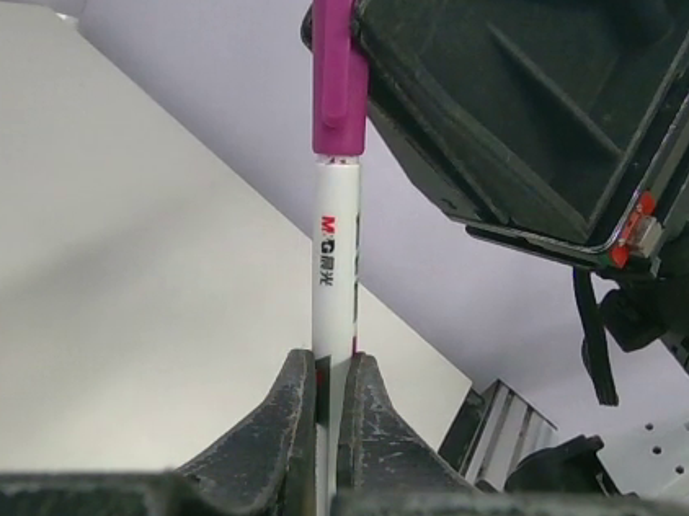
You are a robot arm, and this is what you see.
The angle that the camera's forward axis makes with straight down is 63 degrees.
